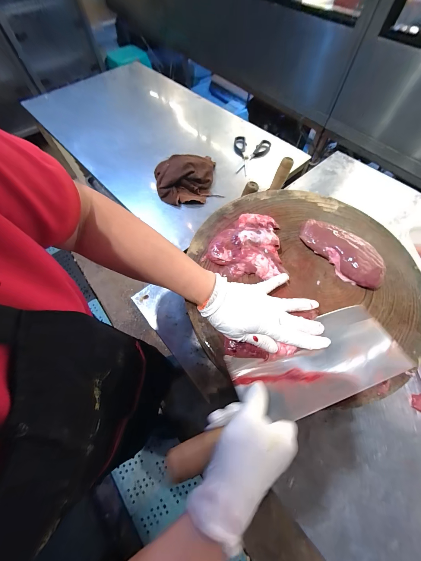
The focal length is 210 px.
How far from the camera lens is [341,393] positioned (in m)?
0.274

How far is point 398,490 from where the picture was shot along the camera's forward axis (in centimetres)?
32.7

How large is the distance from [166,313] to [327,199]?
16.48 inches

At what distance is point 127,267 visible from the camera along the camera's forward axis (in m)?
0.283

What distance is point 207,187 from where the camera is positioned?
59.3 cm

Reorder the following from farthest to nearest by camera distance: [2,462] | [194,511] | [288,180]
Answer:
1. [288,180]
2. [194,511]
3. [2,462]

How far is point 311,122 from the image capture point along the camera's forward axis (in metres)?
1.134

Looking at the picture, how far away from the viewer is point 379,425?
364mm

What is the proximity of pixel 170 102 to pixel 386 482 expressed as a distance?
4.237 feet

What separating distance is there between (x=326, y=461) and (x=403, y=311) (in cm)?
26.8

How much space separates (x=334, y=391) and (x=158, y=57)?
8.907 ft

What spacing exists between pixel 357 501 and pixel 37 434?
435mm

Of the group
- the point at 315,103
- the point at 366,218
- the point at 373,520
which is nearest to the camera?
the point at 373,520

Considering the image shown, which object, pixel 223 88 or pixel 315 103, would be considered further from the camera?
pixel 223 88

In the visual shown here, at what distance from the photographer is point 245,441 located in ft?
0.703

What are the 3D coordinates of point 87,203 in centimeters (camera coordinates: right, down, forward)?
(-14.2, -9.0, 24.7)

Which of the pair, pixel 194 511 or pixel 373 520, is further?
pixel 373 520

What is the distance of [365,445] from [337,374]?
0.580 ft

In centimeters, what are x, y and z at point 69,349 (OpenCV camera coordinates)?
(-13.2, 6.4, 20.4)

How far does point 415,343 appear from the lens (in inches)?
12.54

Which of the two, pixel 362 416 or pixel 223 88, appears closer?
pixel 362 416

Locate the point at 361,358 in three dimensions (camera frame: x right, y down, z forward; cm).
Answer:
(20.8, 10.7, 29.7)

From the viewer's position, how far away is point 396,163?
0.936 metres
